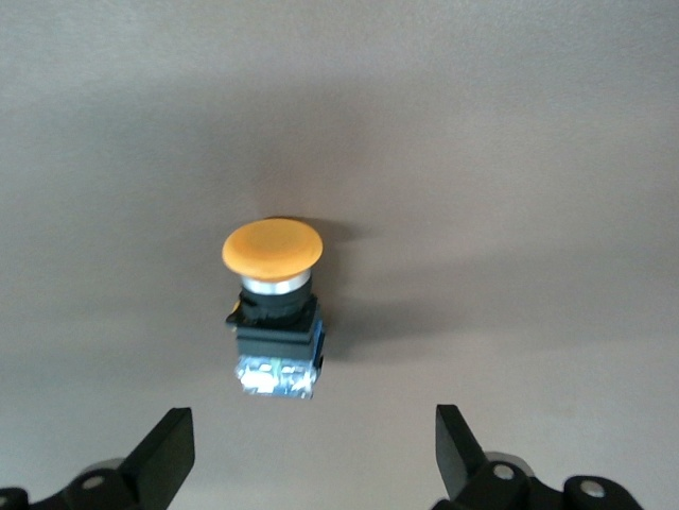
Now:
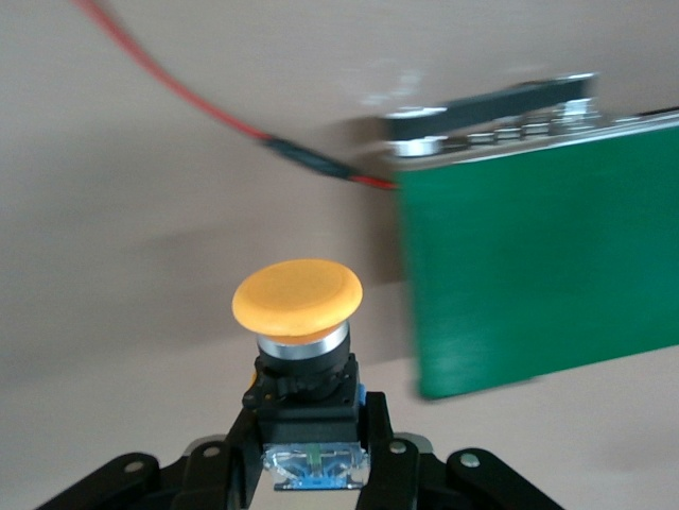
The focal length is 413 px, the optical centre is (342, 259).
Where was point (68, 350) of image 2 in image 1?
[345, 326]
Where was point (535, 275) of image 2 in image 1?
out of view
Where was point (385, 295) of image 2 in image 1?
out of view
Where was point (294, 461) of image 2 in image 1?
moved
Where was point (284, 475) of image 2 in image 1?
moved
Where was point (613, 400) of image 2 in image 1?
out of view
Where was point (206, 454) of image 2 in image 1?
on the gripper
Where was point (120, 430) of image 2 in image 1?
[376, 436]
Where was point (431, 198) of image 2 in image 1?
out of view
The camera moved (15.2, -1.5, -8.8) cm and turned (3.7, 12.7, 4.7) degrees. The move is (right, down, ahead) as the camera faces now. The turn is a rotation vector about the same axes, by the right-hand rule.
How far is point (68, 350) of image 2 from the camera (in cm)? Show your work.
In image 1: (345, 326)
Lens distortion: small
Corrected for the turn = (345, 326) rotated by (-3.7, -12.7, -4.7) degrees = (258, 359)
Disparity in x = 258 − 68 = 190 px
Pixels from centre = 258 − 342 = -84 px
Depth = (focal length × move right − pixels from centre × move ahead) / disparity = (413 × 15.2 − (-84) × (-8.8)) / 190 = (6277.6 − 739.2) / 190 = 5538.4 / 190 = 29.1 cm
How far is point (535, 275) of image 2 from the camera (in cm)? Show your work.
In image 1: out of view, so can't triangulate
Depth by eye ≈ 23.1 cm
